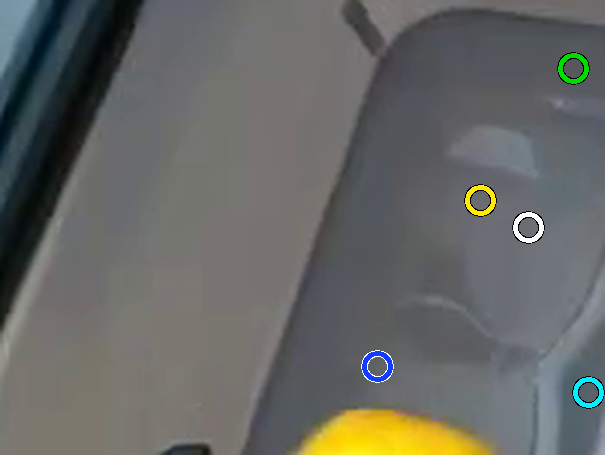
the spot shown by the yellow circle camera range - 23 cm
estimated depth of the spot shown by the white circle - 22 cm
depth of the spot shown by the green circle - 23 cm
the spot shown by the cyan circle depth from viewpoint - 20 cm
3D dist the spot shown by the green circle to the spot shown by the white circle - 4 cm
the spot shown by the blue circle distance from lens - 22 cm
